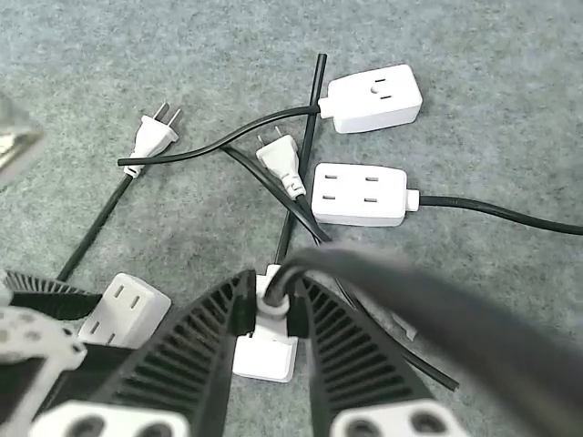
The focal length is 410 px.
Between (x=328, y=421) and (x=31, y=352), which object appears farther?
(x=31, y=352)

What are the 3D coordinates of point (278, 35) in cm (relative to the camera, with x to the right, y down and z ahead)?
(-1.5, -12.9, 28.8)

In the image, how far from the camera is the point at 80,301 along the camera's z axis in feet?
0.699

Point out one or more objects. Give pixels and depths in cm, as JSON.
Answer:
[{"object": "small white plug", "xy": [273, 297], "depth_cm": 12.2}, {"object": "white block", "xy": [264, 354], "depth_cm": 19.6}]

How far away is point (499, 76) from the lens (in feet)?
0.826

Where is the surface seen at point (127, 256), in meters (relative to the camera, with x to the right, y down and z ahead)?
(-0.104, 0.022, 0.249)

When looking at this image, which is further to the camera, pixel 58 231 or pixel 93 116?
pixel 93 116

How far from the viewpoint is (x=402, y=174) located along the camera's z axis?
0.722ft

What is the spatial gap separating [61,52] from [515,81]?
1.056ft

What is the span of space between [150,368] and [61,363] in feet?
0.301

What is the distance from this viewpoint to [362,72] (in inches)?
10.53

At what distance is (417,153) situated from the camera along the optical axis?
9.55 inches

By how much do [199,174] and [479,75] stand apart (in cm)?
18.4

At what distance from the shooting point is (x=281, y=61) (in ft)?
0.919

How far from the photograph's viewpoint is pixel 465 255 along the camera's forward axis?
8.61 inches

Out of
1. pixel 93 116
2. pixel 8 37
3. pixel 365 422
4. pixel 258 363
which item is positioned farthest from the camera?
pixel 8 37

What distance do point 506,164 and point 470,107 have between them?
41 millimetres

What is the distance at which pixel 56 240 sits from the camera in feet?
0.852
